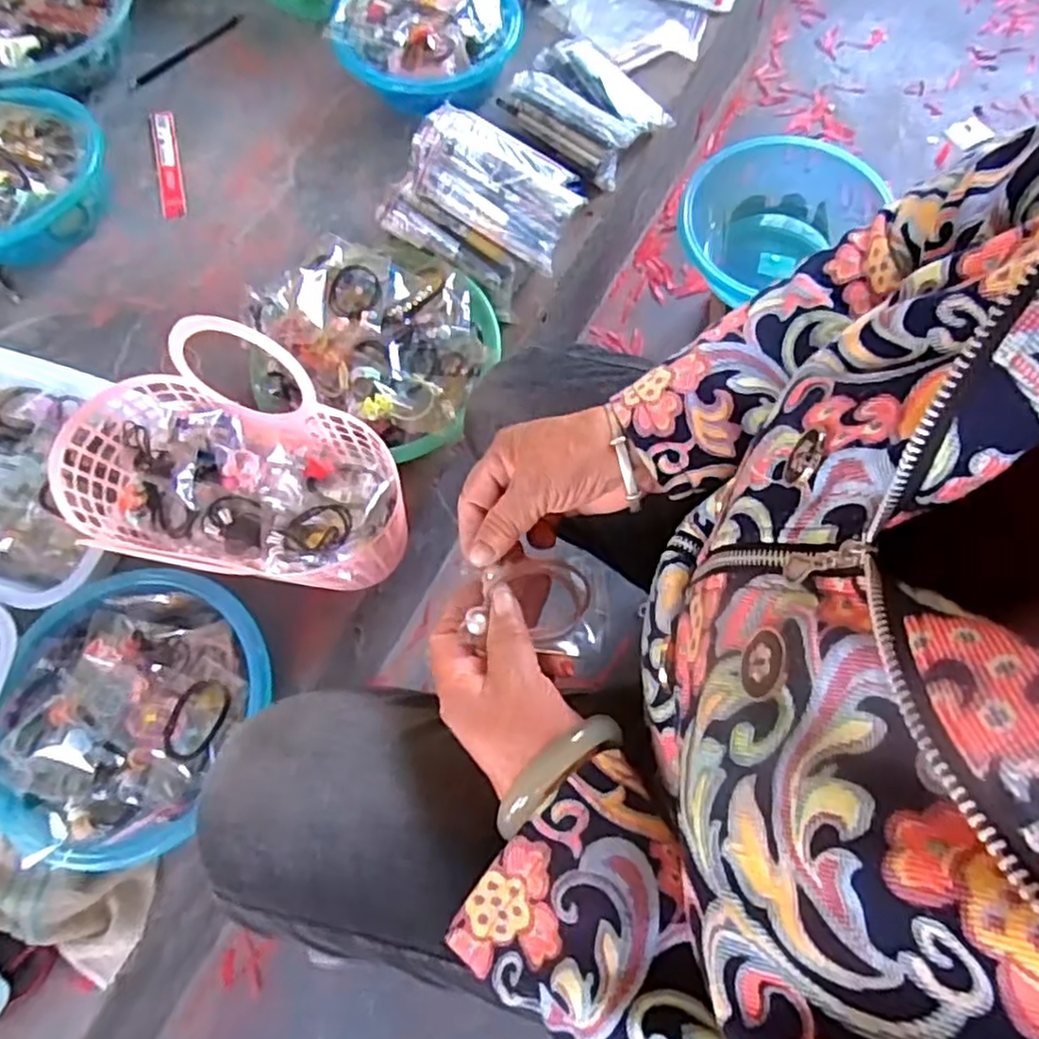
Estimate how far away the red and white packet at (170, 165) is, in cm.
87.6
